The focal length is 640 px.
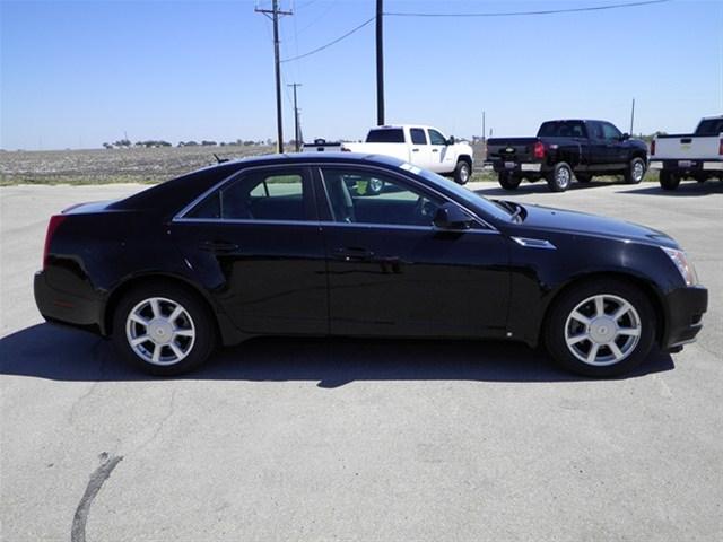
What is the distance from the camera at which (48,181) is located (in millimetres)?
27906

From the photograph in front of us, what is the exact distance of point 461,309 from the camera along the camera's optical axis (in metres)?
4.41

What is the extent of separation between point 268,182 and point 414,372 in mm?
1734

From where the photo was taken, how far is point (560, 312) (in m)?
4.37

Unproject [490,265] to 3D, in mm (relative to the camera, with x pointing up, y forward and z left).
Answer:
(34, 4340, -875)

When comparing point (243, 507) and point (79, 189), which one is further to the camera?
point (79, 189)

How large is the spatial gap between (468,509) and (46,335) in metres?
4.24

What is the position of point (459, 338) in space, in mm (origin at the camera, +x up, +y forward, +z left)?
(-471, 4492, -685)

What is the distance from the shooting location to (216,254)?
449cm

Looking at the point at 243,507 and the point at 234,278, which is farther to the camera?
the point at 234,278

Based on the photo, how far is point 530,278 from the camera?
4328 mm

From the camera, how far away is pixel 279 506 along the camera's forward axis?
9.81ft

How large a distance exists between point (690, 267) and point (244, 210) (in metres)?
3.21

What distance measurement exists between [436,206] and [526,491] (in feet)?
6.86

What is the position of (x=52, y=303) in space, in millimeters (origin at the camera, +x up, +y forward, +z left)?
(-238, 4750, 2289)

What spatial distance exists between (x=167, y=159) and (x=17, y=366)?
5988 cm

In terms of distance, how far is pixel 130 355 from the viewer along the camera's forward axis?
182 inches

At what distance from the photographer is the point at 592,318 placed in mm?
4375

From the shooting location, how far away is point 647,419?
3.78m

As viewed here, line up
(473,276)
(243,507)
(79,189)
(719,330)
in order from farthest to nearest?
(79,189) > (719,330) > (473,276) > (243,507)

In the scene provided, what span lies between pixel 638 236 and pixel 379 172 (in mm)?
1892

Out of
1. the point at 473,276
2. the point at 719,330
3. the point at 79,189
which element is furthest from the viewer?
the point at 79,189

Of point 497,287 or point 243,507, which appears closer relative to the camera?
point 243,507
